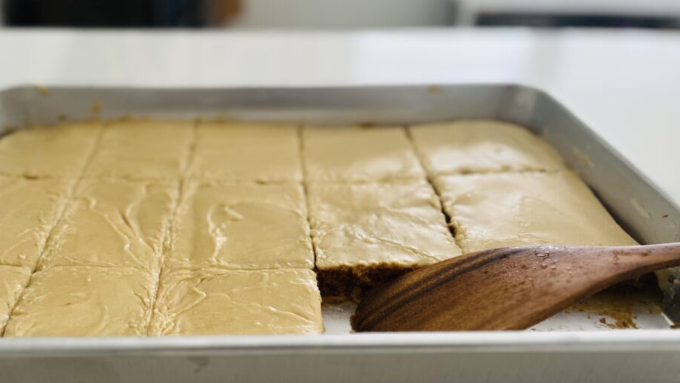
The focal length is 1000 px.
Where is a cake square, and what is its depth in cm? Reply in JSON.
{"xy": [527, 212], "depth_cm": 50.3}
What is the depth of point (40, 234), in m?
0.483
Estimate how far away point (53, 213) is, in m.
0.499
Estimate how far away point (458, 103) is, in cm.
59.6
